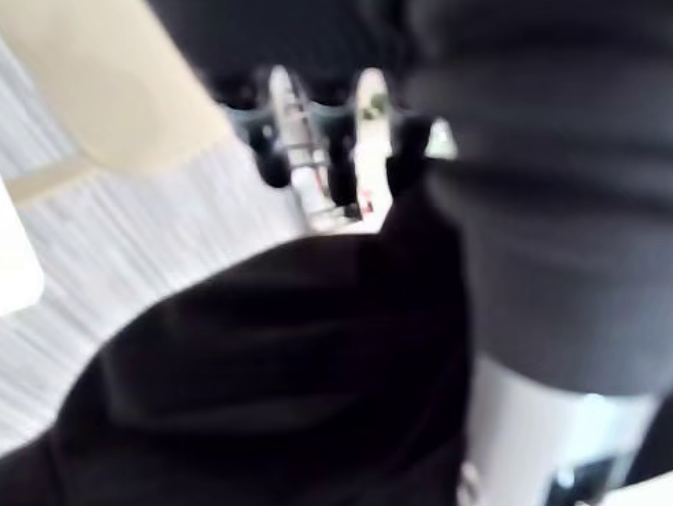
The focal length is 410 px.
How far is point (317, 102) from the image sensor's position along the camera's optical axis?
0.115 meters

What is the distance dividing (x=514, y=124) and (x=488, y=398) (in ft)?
0.162

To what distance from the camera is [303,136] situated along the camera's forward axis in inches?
5.60

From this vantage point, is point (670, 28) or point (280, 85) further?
point (280, 85)

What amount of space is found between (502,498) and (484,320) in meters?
0.027

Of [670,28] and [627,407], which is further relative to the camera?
[627,407]

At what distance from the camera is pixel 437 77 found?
53mm

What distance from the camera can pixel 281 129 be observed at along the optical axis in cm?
14.0

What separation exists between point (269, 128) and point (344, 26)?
71 mm

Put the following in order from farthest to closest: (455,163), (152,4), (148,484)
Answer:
(148,484), (152,4), (455,163)

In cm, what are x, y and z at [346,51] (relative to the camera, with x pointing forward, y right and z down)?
(7.4, 0.2, -3.4)

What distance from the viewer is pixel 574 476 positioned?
56mm

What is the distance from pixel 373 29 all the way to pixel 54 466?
0.152 m

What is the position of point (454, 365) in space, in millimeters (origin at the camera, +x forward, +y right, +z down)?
(115, 34, 33)

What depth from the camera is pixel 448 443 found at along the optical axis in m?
0.109

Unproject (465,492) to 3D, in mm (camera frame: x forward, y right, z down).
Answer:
(77, 26, 48)

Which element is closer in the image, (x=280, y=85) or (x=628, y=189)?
(x=628, y=189)

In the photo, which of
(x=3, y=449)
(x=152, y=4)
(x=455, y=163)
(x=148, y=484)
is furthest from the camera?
(x=3, y=449)

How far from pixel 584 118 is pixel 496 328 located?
0.113 ft

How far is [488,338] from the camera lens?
67 mm

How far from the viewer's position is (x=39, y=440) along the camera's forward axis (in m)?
0.142

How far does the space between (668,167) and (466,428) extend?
0.291 ft

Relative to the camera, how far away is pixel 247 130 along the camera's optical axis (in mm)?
135
